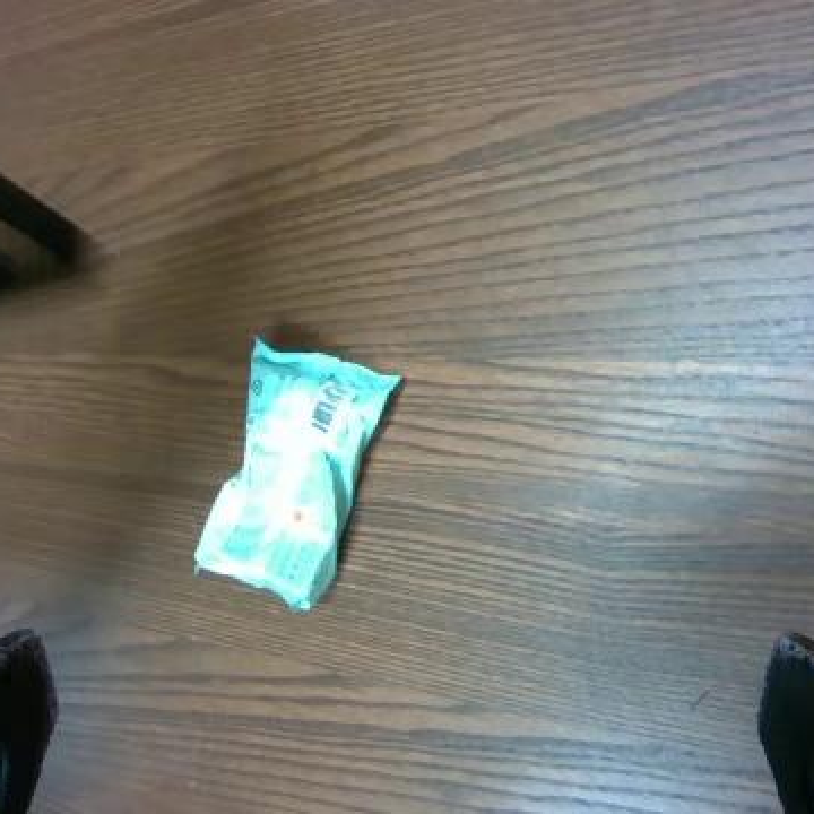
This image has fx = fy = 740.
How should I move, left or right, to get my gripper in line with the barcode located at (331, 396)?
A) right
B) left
B
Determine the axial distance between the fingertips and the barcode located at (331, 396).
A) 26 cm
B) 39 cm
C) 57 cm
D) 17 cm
A
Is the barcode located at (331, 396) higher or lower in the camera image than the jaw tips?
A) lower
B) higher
B
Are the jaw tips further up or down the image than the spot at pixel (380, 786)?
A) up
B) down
A
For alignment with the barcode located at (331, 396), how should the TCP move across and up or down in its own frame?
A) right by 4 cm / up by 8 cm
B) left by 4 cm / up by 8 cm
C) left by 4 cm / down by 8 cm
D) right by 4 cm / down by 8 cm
C
